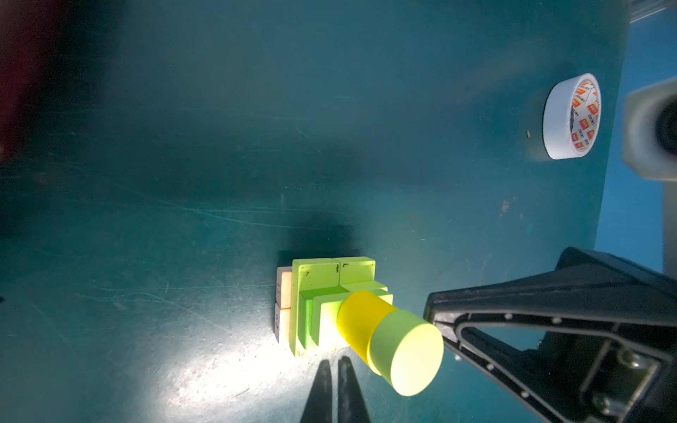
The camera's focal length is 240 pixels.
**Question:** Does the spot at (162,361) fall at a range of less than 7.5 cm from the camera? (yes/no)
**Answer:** no

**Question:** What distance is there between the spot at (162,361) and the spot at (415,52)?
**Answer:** Looks like 290 mm.

